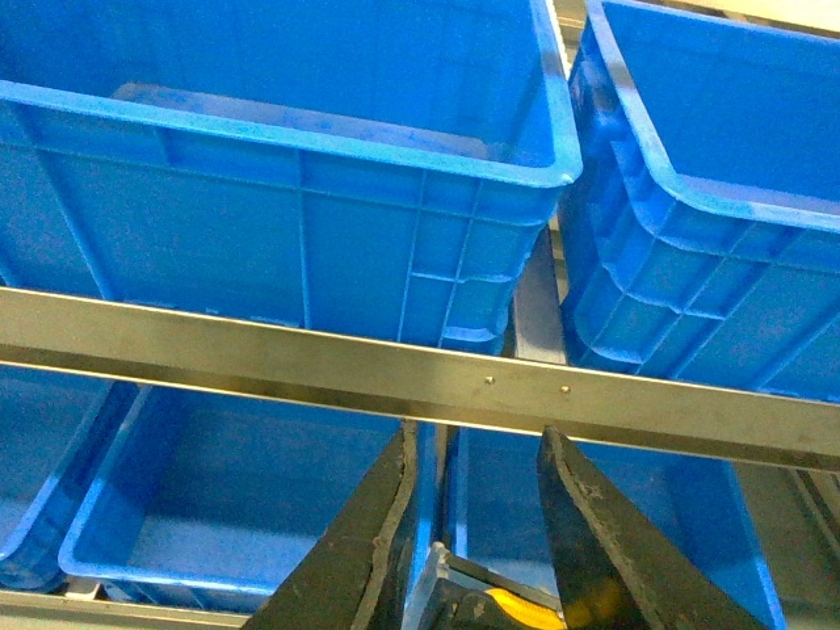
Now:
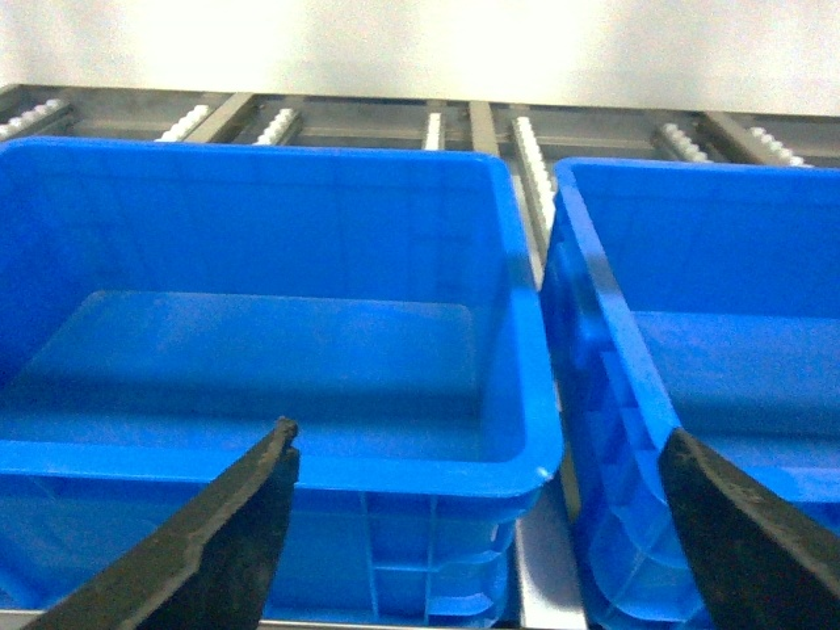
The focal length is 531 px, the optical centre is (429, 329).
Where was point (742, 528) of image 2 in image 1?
on the gripper
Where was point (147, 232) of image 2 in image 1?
[186, 22]
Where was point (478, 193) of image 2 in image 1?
[510, 19]
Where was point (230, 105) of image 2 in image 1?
out of view
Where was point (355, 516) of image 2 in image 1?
[409, 210]
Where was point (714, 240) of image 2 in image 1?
[716, 100]
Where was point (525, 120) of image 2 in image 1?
out of view
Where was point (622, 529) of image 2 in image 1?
[609, 280]
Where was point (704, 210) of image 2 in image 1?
[712, 66]
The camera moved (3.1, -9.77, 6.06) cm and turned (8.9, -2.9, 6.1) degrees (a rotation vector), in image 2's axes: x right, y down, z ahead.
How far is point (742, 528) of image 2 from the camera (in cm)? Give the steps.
Same point in image 1: it moves with the camera, so can't triangulate
Estimated depth ≈ 7.7 cm
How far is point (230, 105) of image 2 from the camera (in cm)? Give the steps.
Same point in image 1: out of view, so can't triangulate
Estimated depth ≈ 95.6 cm
